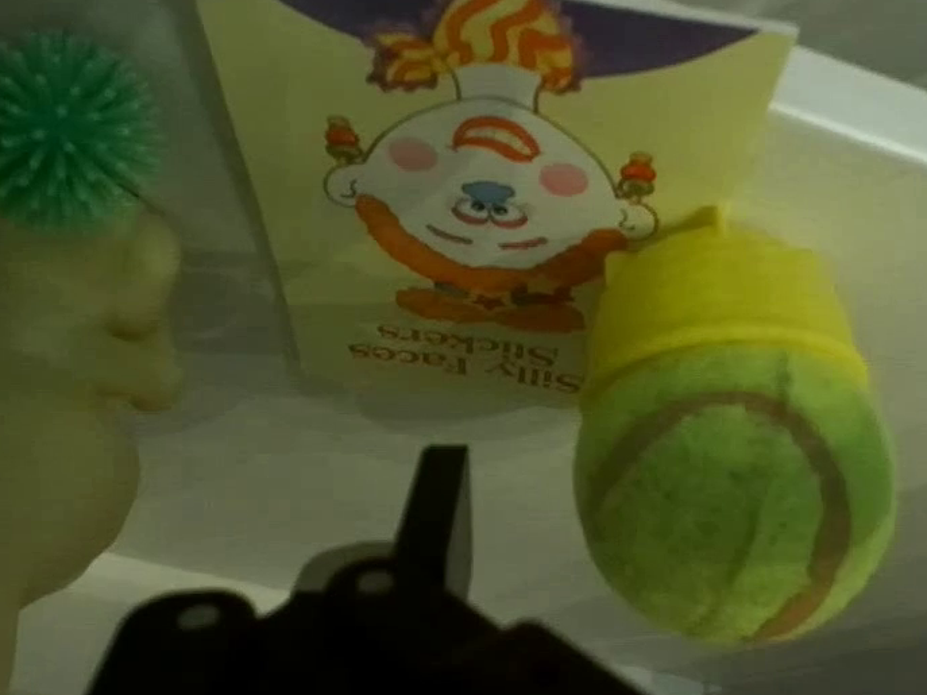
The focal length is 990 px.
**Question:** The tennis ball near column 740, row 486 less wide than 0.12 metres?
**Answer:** yes

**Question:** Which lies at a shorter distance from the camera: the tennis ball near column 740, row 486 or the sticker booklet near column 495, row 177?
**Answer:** the tennis ball

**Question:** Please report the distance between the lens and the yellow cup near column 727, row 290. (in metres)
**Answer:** roughly 0.193 metres

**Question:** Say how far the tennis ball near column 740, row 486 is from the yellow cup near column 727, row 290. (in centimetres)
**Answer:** roughly 4.5 centimetres

